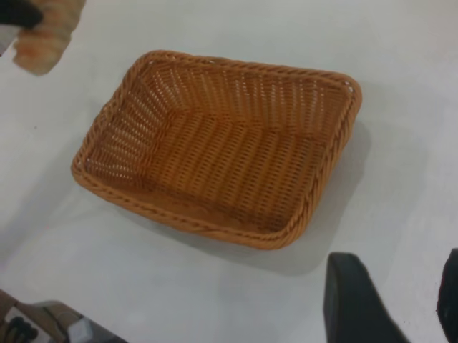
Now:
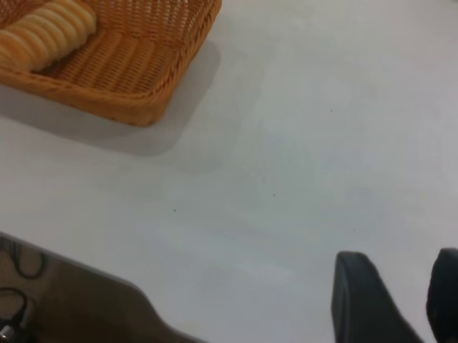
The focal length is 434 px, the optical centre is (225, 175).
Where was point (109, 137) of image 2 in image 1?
[255, 253]
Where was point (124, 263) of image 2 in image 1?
out of view
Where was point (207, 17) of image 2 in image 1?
[344, 121]
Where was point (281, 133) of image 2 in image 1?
[457, 238]
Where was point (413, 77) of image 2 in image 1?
out of view
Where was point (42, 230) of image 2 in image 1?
out of view
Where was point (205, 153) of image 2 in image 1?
hidden
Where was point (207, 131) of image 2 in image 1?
[360, 241]
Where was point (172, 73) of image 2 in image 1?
[306, 202]
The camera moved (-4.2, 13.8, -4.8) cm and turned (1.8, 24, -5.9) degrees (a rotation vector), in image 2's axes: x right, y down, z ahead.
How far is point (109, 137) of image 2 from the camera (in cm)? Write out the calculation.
Match in image 1: (255, 253)
Lens distortion: small
Without the rotation = (255, 253) rotated by (-1.8, -24, 5.9) degrees = (57, 266)
Parallax in y = 266 - 137 = 129 px
Pixels from centre = 266 - 175 = 91 px
Depth = (focal length * move down - pixels from centre * move ahead) / parallax = (434 * 13.8 - 91 * (-4.8)) / 129 = (5989.2 - (-436.8)) / 129 = 6426 / 129 = 49.8 cm
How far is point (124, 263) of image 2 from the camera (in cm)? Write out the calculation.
Match in image 1: out of view, so can't triangulate
Depth by eye: about 42.6 cm
